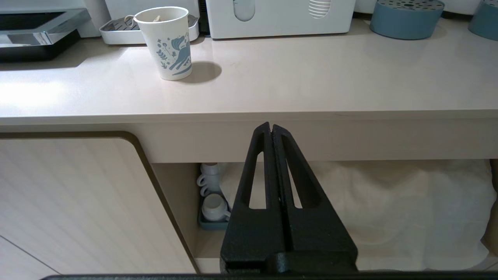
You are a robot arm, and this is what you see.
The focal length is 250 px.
### Which way must the cup move to reach the white cloth @ (412, 205), left or right?
Right.

### From this view, does the cup appear narrower than 20 centimetres? Yes or no?
Yes.

